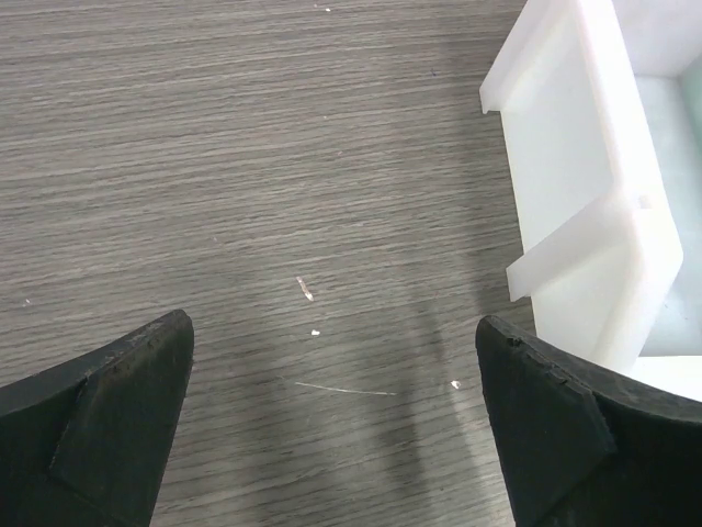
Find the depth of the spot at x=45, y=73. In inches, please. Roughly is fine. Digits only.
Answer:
8
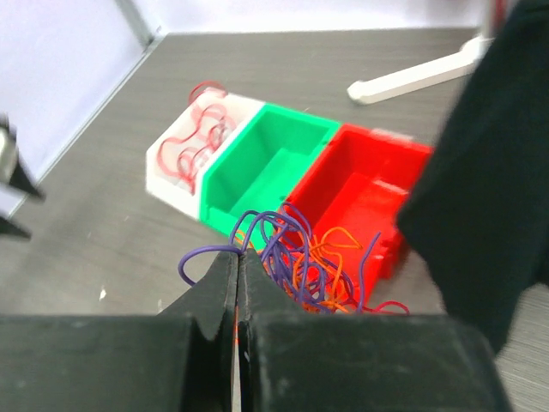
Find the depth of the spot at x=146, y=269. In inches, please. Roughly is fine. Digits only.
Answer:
20
